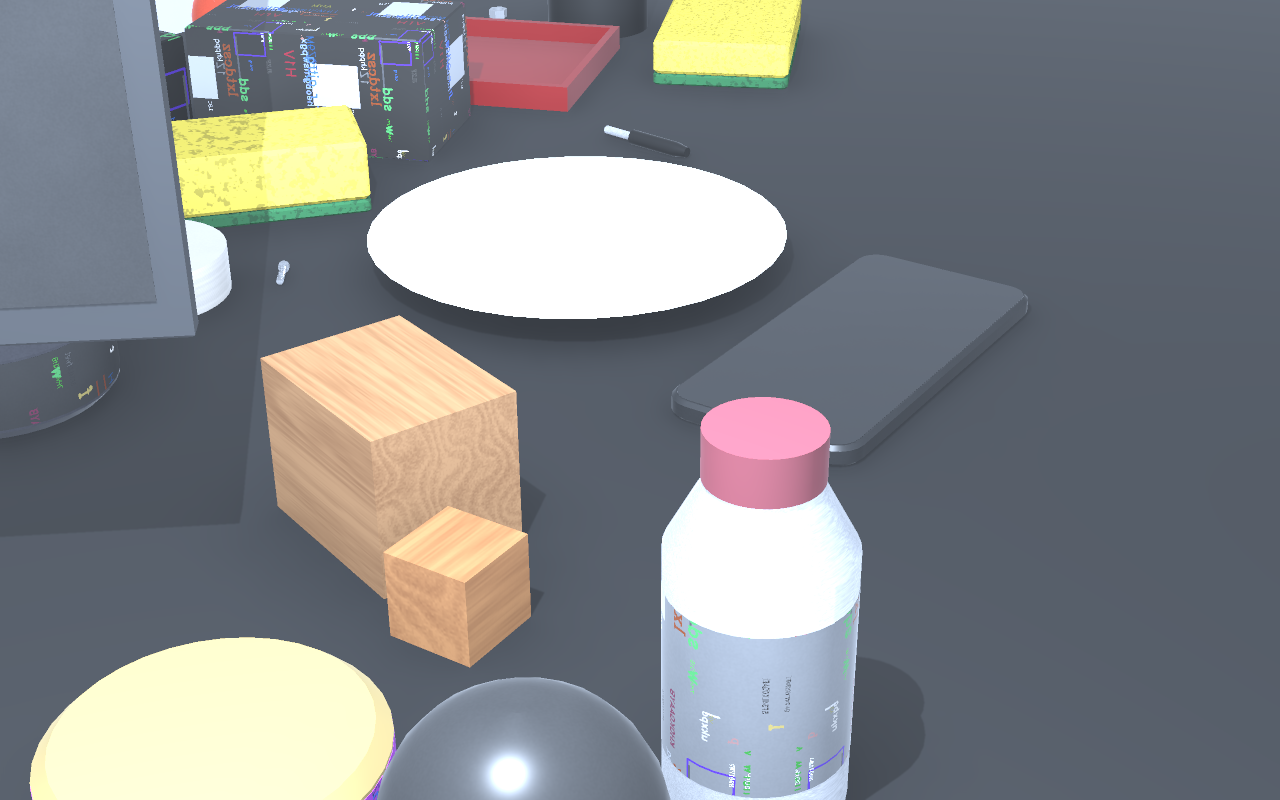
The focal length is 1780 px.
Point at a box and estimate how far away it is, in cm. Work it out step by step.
Pixel: (339, 64)
Edges: (191, 81), (468, 81)
Apparent size = 468 - 191 = 277 px
True size ≈ 13.6 cm
Distance from the camera = focal length × true size / apparent size = 1780 × 13.6 / 277 = 87.4 cm
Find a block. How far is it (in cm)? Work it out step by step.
Pixel: (458, 585)
Edges: (384, 560), (530, 611)
Apparent size = √((530 - 384)² + (611 - 560)²) = 155 px
True size ≈ 4.6 cm
Distance from the camera = focal length × true size / apparent size = 1780 × 4.6 / 155 = 52.8 cm
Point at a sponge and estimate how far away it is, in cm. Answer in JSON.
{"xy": [272, 166], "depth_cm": 78.4}
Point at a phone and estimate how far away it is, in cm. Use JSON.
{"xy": [861, 349], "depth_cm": 66.2}
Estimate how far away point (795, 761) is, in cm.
42.8
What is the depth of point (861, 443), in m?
0.601
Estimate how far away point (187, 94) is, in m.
0.912
